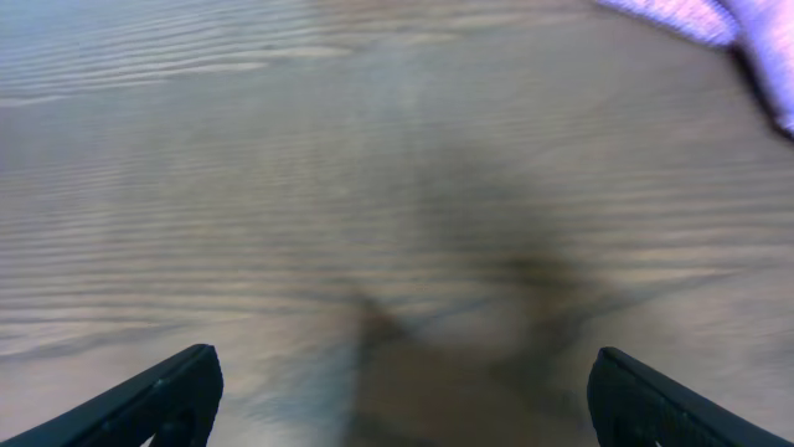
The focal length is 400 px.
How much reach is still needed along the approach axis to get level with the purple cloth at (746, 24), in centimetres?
17
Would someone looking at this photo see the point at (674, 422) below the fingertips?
yes
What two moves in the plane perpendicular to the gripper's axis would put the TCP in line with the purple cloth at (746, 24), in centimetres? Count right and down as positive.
[19, -7]
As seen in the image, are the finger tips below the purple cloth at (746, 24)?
yes
